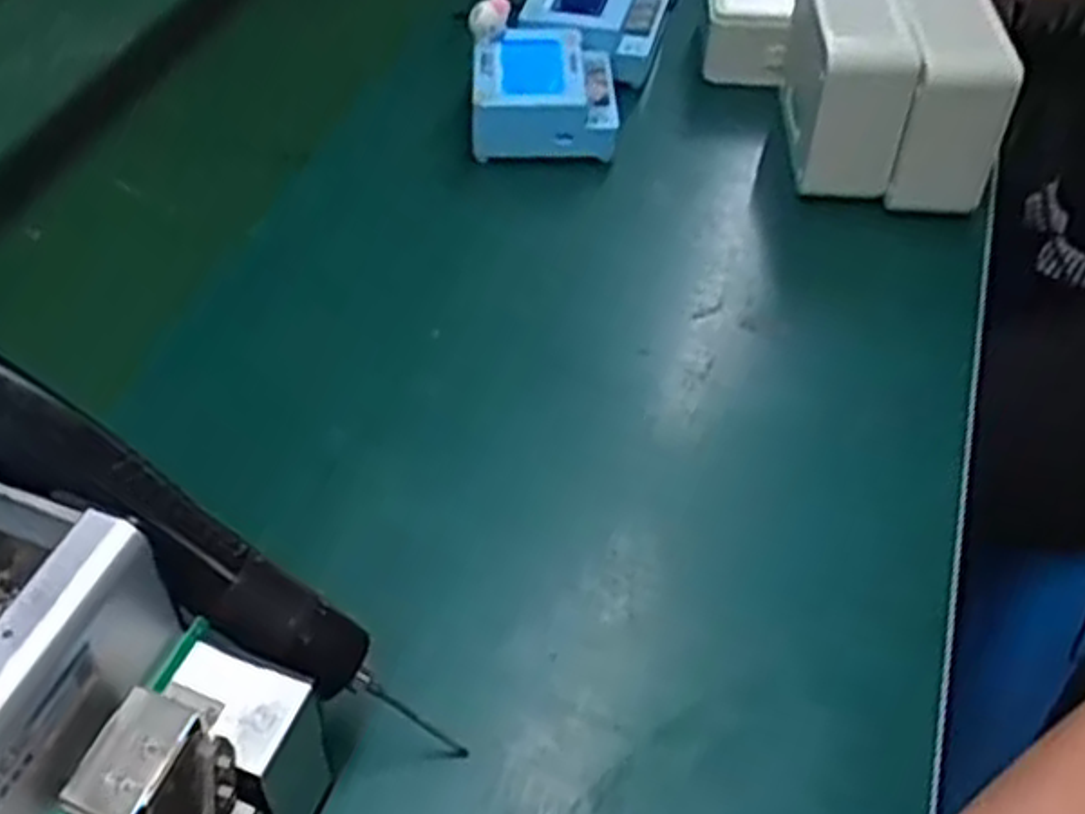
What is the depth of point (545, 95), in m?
0.766
